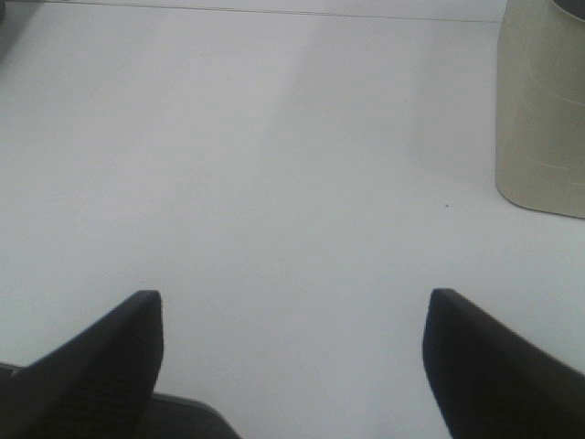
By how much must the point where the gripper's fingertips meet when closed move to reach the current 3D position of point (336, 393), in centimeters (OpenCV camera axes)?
(3.3, 11.3, 22.9)

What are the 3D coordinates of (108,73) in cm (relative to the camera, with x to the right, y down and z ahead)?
(-24.6, -17.4, 61.6)

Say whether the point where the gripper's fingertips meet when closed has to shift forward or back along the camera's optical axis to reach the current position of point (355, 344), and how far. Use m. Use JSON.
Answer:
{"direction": "forward", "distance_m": 0.252}

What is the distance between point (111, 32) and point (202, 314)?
0.488m

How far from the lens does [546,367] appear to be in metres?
0.081

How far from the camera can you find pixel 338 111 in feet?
1.818

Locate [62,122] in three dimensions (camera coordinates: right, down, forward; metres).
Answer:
(-0.277, -0.098, 0.556)

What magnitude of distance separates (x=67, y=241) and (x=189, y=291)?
138 mm

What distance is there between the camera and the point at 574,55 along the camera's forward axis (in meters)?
0.318

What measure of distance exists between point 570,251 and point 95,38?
658mm

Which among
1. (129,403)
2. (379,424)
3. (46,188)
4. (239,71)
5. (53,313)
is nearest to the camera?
(129,403)

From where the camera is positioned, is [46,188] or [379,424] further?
[46,188]

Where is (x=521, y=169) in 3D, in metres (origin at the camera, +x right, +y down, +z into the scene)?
(0.209, -0.031, 0.421)

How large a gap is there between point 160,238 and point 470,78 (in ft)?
1.401

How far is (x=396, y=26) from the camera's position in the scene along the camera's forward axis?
2.188 feet

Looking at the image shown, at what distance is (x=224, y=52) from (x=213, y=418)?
1.560 ft

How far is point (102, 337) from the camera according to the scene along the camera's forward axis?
0.091 m

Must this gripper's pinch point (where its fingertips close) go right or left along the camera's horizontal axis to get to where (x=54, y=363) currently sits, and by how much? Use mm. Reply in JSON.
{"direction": "left", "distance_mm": 42}

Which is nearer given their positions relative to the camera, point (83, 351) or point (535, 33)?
point (83, 351)

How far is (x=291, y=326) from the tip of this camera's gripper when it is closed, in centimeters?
27.2

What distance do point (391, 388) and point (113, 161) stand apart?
369 mm

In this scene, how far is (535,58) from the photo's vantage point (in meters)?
0.351

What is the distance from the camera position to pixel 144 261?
0.428 m

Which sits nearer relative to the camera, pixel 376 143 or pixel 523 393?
pixel 523 393

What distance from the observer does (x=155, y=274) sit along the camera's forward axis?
0.418 metres

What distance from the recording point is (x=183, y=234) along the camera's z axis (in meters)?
0.446

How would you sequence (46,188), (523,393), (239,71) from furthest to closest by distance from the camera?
(239,71) → (46,188) → (523,393)
